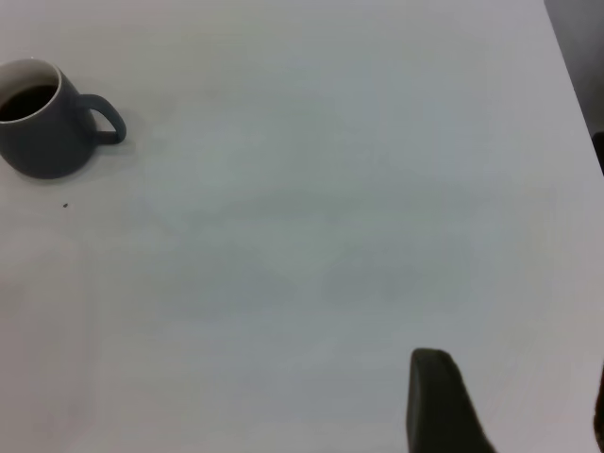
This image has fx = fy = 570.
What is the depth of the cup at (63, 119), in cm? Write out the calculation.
Actual span ~ 10.4 cm
Edges: (63, 73), (63, 176)
Span in the image = 176 - 73 = 103 px
Depth = focal length * actual span / span in the image = 570 * 10.4 / 103 = 57.6 cm
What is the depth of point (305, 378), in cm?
46.9
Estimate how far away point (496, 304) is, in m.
0.497
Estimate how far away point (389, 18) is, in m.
0.680
